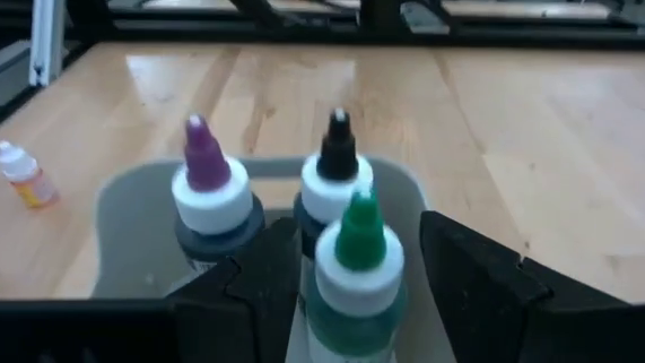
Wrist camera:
> In a camera frame with z pointing forward, is the z-offset from the green-capped bottle at <356, 286> to the white cap at <17, 165> negative or positive?
A) positive
B) negative
A
> Reading this image like a line of Arabic text, which would you reach first, the green-capped bottle at <356, 286> or the white cap at <17, 165>?
A) the green-capped bottle
B) the white cap
A
> If the white cap at <17, 165> and the green-capped bottle at <356, 286> exchange spots in this image, where does the white cap at <17, 165> sit relative to the green-capped bottle at <356, 286>, right or left?
A) right
B) left
A
